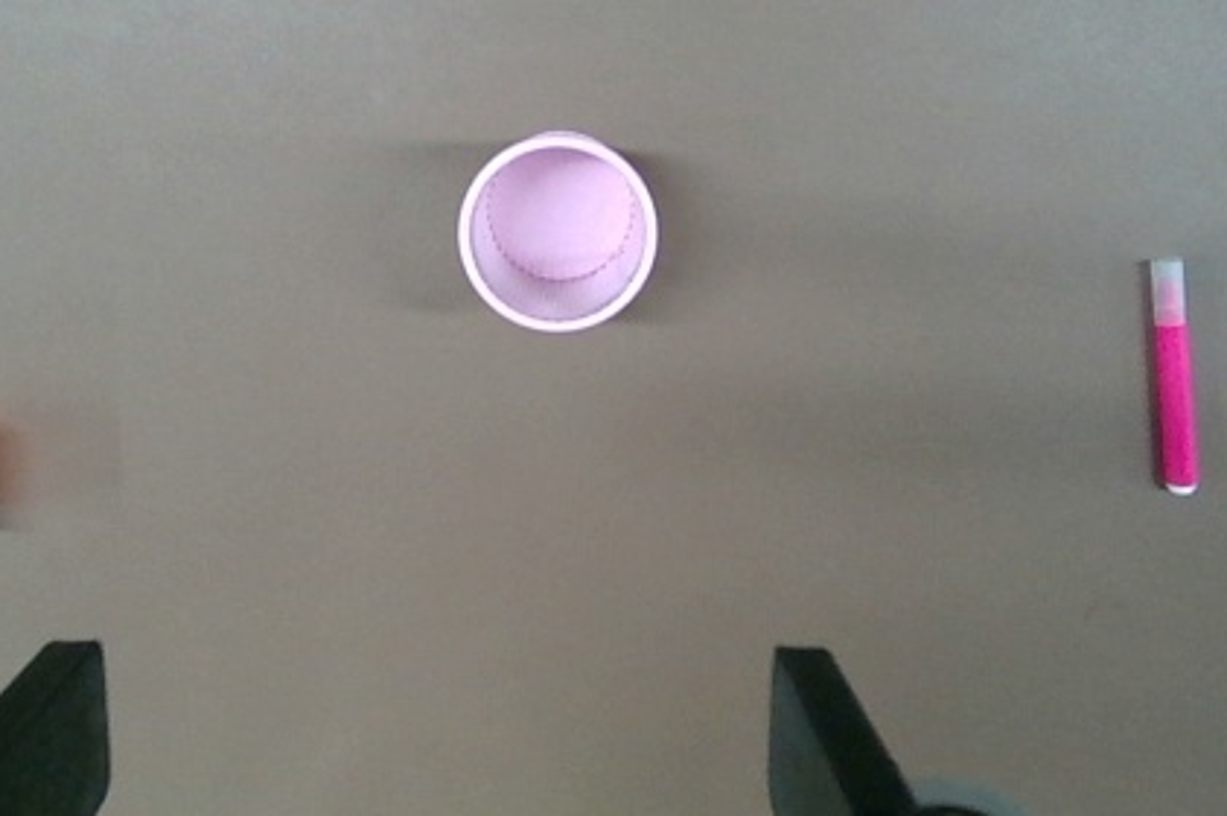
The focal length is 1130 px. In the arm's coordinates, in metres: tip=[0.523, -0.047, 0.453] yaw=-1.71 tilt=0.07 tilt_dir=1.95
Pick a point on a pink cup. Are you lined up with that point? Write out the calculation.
Pink cup: pixel (555, 234)
Spot straight below the gripper: (538, 327)
Error right in the image: about 0.007 m
Error up in the image: about 0.037 m
Image right, in the arm's axes = (cos(yaw), sin(yaw)) = (cos(-1.71), sin(-1.71)) = (-0.139, -0.990)
Image up, in the arm's axes = (-sin(yaw), cos(yaw)) = (0.990, -0.139)
Move = error right * image right + error up * image up = 0.007 * (-0.139, -0.990) + 0.037 * (0.990, -0.139) = (0.036, -0.012) m
Target = tip + move = (0.523, -0.047) + (0.036, -0.012) = (0.559, -0.059) m
Distance to move = sqrt(0.036^2 + (-0.012)^2) = 0.038 m
Lined up (within 0.02 m)? 0.038 >= 0.02, so no
